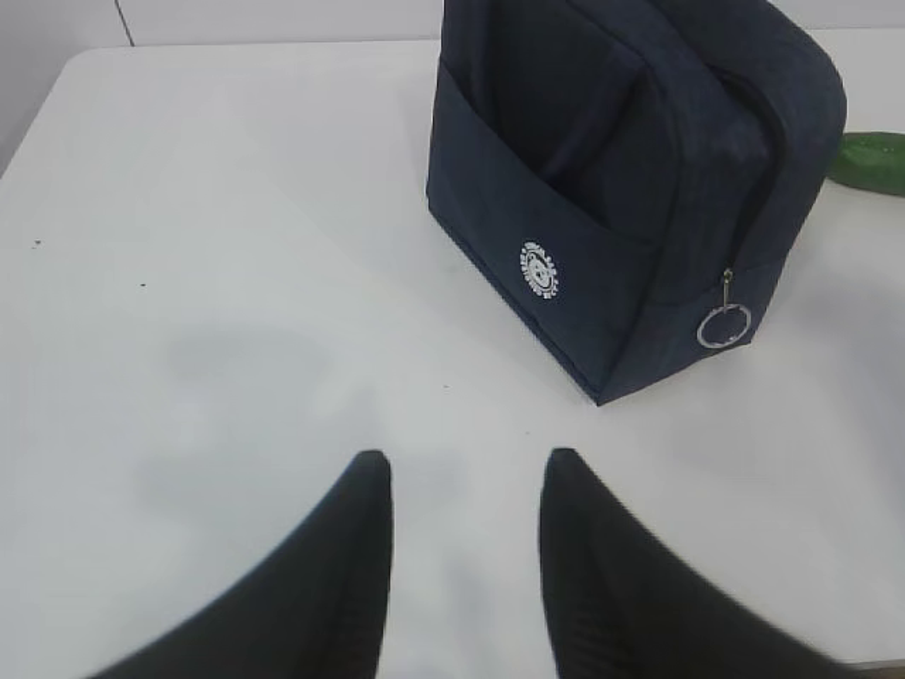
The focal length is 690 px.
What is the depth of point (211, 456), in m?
0.380
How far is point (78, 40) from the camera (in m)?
0.645
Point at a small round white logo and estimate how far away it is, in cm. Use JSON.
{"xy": [539, 269], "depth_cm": 38.7}
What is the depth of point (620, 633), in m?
0.070
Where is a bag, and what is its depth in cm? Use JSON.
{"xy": [632, 152], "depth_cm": 30.2}
